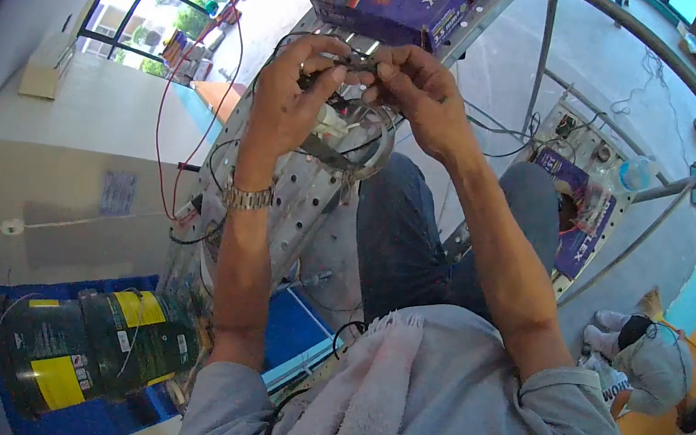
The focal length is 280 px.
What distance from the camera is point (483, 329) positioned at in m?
0.344

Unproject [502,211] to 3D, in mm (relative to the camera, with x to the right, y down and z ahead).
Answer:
(172, -7, 281)

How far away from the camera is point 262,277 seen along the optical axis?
0.341 metres

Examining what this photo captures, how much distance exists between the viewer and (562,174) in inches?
22.22

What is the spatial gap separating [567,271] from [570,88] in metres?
0.563

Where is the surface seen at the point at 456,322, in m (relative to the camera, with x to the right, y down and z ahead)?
(0.153, 0.150, 0.359)

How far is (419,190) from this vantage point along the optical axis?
559mm

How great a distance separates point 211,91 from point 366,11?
2685 millimetres

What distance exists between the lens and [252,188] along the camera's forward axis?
0.970ft

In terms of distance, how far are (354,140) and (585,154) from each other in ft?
2.199

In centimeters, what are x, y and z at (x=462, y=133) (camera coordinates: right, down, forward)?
(11.7, -8.8, 26.5)

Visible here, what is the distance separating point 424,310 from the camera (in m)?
0.394

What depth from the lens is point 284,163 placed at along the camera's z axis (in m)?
0.536

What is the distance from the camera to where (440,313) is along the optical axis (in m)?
0.385

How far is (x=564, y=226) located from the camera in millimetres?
568

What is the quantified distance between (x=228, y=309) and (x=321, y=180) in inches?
10.65
